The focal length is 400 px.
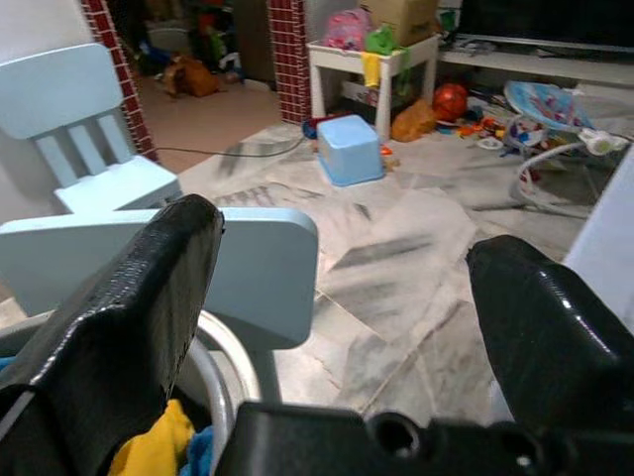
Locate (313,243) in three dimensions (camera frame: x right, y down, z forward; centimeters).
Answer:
(-0.2, 0.8, 39.5)

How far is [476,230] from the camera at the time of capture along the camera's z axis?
1304 millimetres

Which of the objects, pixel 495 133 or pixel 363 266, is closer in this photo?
pixel 363 266

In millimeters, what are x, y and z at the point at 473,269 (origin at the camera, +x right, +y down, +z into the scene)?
(40, 9, 101)

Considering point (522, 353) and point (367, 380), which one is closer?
point (522, 353)

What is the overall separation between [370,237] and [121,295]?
126.8cm

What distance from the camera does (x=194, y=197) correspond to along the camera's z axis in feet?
0.319

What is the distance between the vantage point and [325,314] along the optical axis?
1.075 meters

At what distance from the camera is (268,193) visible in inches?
60.66

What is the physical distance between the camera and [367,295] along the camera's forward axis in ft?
3.669

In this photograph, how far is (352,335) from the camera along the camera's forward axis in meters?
1.019

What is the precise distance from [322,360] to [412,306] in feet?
0.941

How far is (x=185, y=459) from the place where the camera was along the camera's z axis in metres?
0.292

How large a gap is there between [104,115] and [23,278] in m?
0.885

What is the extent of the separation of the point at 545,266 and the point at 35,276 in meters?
0.501

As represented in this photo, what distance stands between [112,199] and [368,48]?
115.2 centimetres

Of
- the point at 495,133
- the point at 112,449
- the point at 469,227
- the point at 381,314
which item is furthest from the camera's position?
the point at 495,133

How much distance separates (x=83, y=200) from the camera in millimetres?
1098

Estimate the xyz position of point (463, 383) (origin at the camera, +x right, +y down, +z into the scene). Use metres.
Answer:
(0.332, 0.333, 0.904)

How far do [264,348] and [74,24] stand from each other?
3.656 ft

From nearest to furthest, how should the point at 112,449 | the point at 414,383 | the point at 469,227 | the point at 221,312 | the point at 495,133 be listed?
the point at 112,449
the point at 221,312
the point at 414,383
the point at 469,227
the point at 495,133

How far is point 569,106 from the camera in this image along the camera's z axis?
55.42 inches
